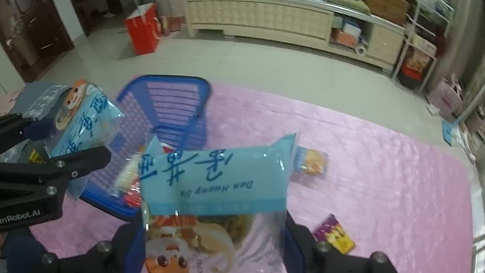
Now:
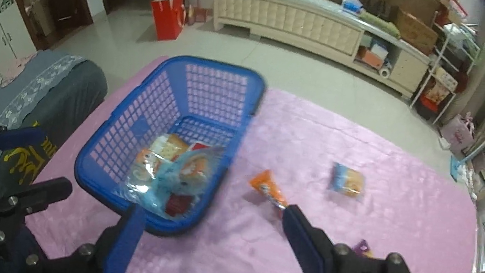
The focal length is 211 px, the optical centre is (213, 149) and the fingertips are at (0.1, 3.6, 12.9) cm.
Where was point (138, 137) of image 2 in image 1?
[118, 150]
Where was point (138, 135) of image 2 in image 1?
[117, 149]
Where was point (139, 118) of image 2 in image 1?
[116, 135]
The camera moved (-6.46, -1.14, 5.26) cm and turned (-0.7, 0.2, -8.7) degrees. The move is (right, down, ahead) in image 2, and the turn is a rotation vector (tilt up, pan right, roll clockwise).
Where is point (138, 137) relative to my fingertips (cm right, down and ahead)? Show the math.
Same point in image 1: (118, 150)
Lens distortion: too large to triangulate
Depth ≈ 33.7 cm
Right of the camera ≈ -12.5 cm
Down from the camera ≈ -2.1 cm
Offset = (right, down, depth) − fingertips = (-12.5, -2.1, 33.7) − (0.1, 3.6, 12.9) = (-12.6, -5.7, 20.8) cm
Would the fingertips close on that exact spot? no
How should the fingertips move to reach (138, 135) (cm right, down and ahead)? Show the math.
Same point in image 1: (117, 149)
Lens distortion: too large to triangulate
Depth ≈ 33.4 cm
Right of the camera ≈ -12.6 cm
Down from the camera ≈ -2.4 cm
Offset = (right, down, depth) − fingertips = (-12.6, -2.4, 33.4) − (0.1, 3.6, 12.9) = (-12.7, -6.0, 20.5) cm
Would the fingertips close on that exact spot? no
